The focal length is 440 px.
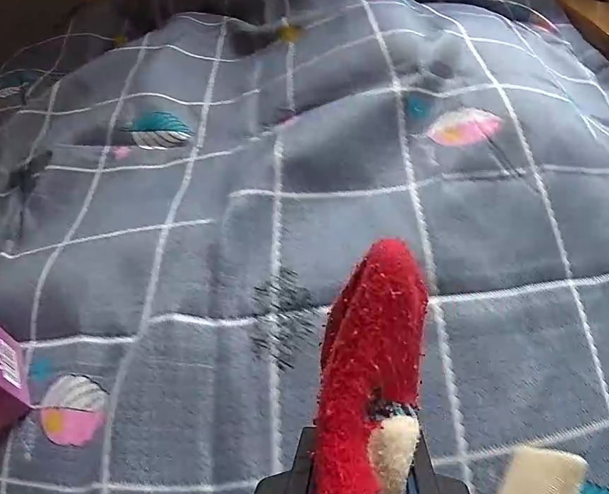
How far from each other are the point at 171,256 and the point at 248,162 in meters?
0.104

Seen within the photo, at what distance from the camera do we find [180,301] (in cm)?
28.3

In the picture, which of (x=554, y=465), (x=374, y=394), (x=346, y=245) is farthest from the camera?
(x=346, y=245)

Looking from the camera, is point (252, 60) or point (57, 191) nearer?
point (57, 191)

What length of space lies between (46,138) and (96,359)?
31.6cm

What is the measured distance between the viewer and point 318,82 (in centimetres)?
43.3

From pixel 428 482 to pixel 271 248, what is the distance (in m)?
0.245

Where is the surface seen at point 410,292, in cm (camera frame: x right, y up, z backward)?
(2.5, -1.1, -10.2)

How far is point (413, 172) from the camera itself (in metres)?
0.339

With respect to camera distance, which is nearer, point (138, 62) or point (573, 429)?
point (573, 429)

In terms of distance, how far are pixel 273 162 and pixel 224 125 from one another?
14.3 centimetres

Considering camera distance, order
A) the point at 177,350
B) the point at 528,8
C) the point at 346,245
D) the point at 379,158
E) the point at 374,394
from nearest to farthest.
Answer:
1. the point at 374,394
2. the point at 177,350
3. the point at 346,245
4. the point at 379,158
5. the point at 528,8

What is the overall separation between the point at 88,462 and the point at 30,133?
15.95 inches

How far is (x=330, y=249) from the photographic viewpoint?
1.013ft

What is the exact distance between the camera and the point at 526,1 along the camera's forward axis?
2.154 feet

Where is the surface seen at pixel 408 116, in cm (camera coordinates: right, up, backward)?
(8.9, 11.9, -37.0)

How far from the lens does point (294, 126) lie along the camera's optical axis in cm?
38.6

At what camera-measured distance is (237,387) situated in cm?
25.1

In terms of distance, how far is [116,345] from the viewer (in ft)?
0.915

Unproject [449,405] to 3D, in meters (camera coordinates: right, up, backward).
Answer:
(0.084, -0.091, -0.232)

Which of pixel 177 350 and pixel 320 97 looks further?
pixel 320 97

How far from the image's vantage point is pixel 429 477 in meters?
0.083

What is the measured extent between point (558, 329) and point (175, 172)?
0.362 metres
